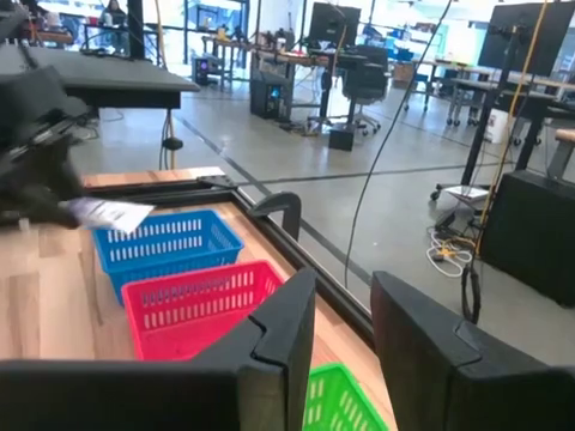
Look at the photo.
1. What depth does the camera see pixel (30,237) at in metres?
Around 0.54 m.
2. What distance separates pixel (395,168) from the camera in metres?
Depth: 3.99 m.
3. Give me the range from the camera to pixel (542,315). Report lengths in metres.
1.93 m or so.
